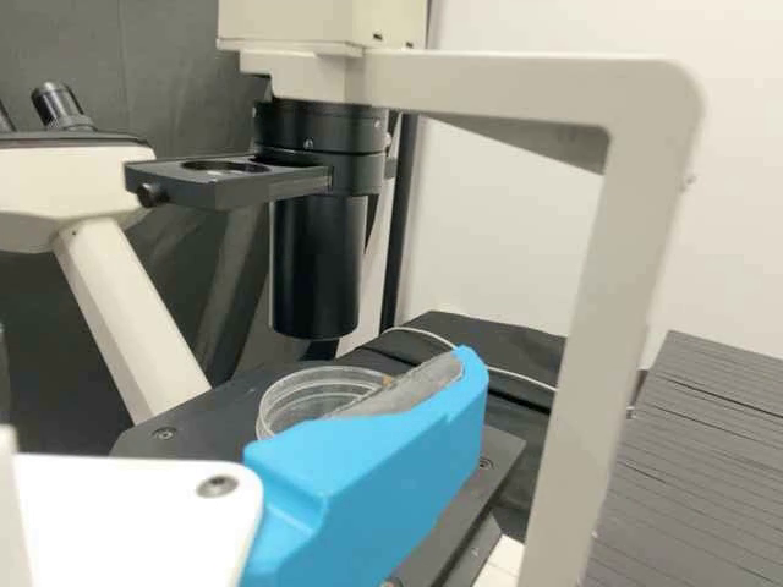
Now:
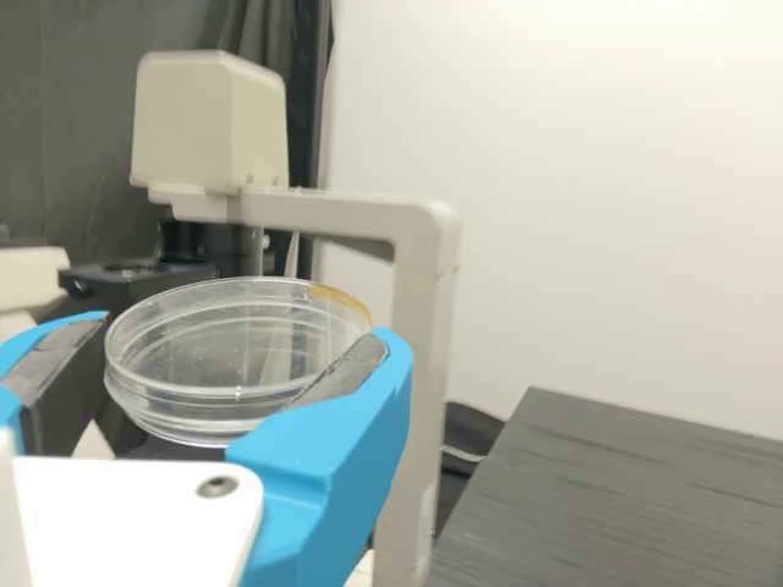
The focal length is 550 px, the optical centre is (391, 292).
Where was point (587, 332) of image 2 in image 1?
[738, 266]
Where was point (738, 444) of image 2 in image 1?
out of view
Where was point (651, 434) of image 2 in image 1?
out of view
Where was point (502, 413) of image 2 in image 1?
hidden
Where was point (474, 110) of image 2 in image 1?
out of view
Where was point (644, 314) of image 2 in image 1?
out of view
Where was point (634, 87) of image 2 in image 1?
out of view
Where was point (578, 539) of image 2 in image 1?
[763, 542]
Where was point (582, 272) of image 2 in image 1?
[742, 192]
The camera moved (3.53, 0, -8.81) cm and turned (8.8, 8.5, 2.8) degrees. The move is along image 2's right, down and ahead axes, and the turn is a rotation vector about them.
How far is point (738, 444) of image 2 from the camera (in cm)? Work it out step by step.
Match in image 1: out of view, so can't triangulate
Depth ≈ 59.1 cm
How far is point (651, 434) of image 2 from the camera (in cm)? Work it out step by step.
Match in image 1: out of view, so can't triangulate
Depth ≈ 59.2 cm
